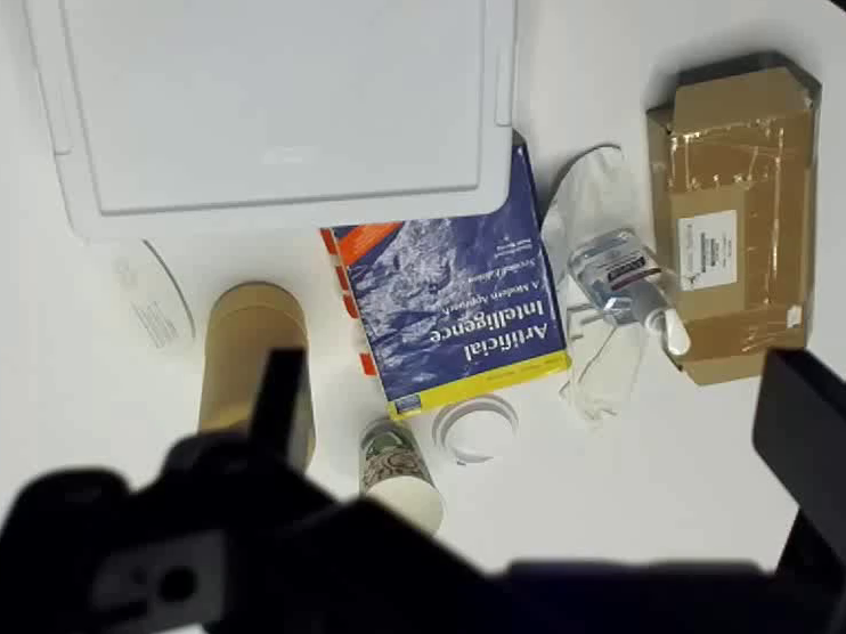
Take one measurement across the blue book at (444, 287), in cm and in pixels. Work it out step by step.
Actual size ≈ 18.6 cm
Opposite edges: (352, 316), (546, 256)
Size in the image = √((546 - 352)² + (316 - 256)²) = 203 px
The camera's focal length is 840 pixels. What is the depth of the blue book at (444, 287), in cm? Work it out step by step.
Distance = focal length × actual size / size in the image = 840 × 18.6 / 203 = 77.0 cm
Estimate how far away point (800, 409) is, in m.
0.142
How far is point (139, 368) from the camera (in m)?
0.813
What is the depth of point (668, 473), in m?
0.950
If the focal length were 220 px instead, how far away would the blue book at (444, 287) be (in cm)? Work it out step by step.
Distance = focal length × actual size / size in the image = 220 × 18.6 / 203 = 20.2 cm
